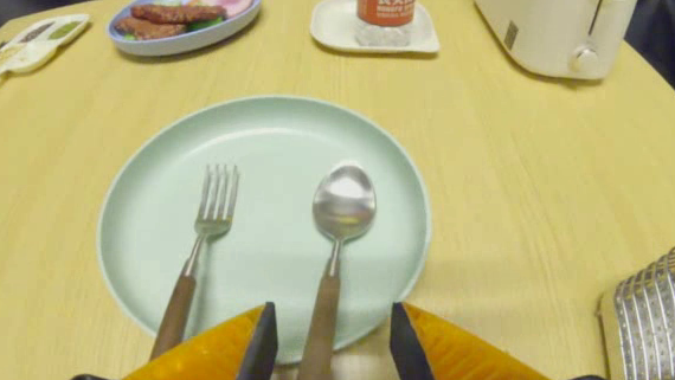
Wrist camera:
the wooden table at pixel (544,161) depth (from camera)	27.8 cm
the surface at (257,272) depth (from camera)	22.1 cm
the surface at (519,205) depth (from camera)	25.4 cm
